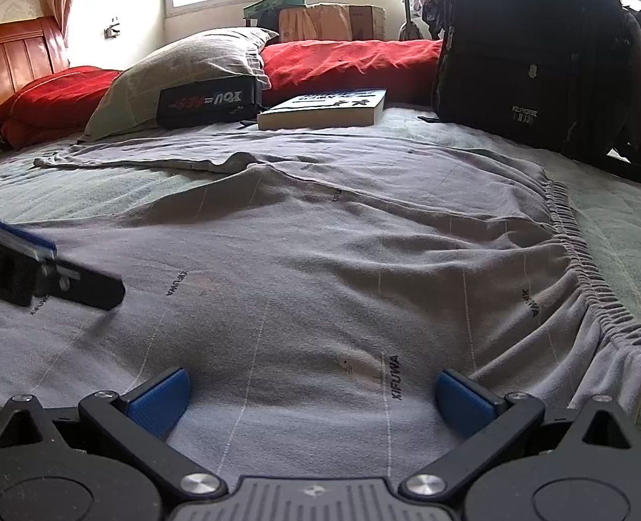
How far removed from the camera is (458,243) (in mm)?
212

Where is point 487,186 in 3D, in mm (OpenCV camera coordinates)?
(136, -62, 291)

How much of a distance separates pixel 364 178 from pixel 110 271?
0.19 m

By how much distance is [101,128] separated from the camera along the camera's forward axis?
0.72 meters

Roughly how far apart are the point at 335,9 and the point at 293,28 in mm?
233

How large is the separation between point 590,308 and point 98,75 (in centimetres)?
148.4

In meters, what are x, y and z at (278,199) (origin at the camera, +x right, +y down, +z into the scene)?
(-0.028, -0.042, 0.261)

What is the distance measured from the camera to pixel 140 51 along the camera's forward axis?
2.11 m

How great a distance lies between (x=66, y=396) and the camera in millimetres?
125

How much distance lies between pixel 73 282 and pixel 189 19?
2856 millimetres

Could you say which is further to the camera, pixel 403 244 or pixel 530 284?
pixel 403 244

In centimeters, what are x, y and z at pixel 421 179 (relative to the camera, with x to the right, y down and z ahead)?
(8.2, -6.6, 30.0)

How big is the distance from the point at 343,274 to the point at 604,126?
54.0 cm

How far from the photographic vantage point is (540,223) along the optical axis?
224 millimetres

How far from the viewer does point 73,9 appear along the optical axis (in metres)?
1.32

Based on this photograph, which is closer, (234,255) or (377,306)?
(377,306)

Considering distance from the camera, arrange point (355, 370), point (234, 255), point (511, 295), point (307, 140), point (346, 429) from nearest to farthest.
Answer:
1. point (346, 429)
2. point (355, 370)
3. point (511, 295)
4. point (234, 255)
5. point (307, 140)

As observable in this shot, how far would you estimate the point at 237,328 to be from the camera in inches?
6.30

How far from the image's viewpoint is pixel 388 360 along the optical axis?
0.14m

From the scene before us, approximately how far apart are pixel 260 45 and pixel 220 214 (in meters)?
0.99

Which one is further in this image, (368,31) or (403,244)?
(368,31)

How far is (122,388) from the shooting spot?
13.2cm

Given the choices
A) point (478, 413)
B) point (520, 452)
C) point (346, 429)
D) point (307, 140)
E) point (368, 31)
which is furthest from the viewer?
point (368, 31)
